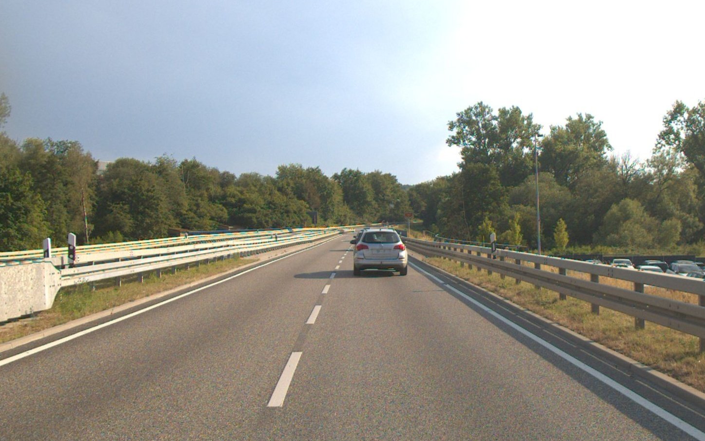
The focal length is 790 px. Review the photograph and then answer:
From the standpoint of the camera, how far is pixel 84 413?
6.69m

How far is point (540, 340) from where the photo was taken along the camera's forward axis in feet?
37.7

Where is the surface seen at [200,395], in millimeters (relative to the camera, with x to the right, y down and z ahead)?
(-1404, 1549, 7376)

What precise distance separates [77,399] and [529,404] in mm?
4101

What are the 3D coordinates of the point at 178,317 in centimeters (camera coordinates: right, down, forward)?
(-320, 170, 1471)

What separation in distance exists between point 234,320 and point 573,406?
8151 millimetres

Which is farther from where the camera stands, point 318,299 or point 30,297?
point 318,299

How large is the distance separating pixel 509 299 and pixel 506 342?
552cm

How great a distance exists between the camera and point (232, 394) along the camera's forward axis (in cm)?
749

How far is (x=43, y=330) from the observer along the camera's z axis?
12.0 meters

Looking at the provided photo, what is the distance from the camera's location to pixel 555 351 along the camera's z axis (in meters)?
10.3

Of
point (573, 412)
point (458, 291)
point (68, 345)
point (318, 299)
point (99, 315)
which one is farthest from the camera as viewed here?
point (458, 291)

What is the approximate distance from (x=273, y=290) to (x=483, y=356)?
13.2 metres

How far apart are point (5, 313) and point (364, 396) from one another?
6.54 meters

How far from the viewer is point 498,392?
7520mm

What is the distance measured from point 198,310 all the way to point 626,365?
969cm

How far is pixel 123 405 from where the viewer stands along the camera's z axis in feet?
23.4

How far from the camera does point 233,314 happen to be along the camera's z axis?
15.2 m

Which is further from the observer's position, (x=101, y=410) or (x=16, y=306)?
(x=16, y=306)

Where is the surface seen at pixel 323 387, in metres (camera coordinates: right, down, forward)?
(-0.29, 1.57, 7.81)

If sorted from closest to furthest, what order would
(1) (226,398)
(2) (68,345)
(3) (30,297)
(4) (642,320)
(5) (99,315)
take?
(1) (226,398) < (4) (642,320) < (2) (68,345) < (3) (30,297) < (5) (99,315)

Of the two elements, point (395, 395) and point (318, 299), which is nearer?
point (395, 395)

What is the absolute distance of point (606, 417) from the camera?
6.59 metres
